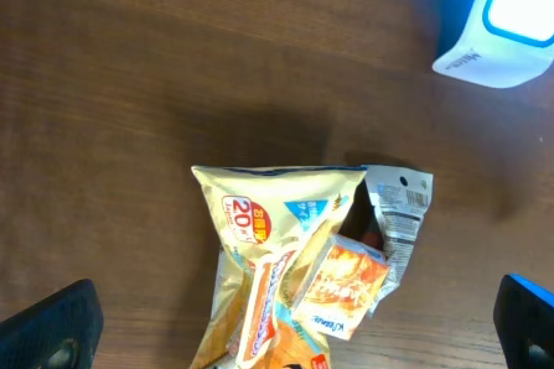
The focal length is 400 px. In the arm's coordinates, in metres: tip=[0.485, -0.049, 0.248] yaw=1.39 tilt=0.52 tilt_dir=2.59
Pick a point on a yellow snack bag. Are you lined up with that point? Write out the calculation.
Yellow snack bag: pixel (279, 207)
Where the gripper would land: (243, 213)
Error right in the image ≈ 0.026 m
Error up in the image ≈ 0.004 m
Image right, in the arm's axes = (cos(yaw), sin(yaw)) = (cos(1.39), sin(1.39)) = (0.180, 0.984)
Image up, in the arm's axes = (-sin(yaw), cos(yaw)) = (-0.984, 0.180)
Move = error right * image right + error up * image up = 0.026 * (0.180, 0.984) + 0.004 * (-0.984, 0.180) = (0.001, 0.026) m
Goal = tip + move = (0.485, -0.049) + (0.001, 0.026) = (0.486, -0.023) m
Distance to move = sqrt(0.001^2 + 0.026^2) = 0.026 m
Lined up (within 0.02 m)? 0.026 >= 0.02, so no
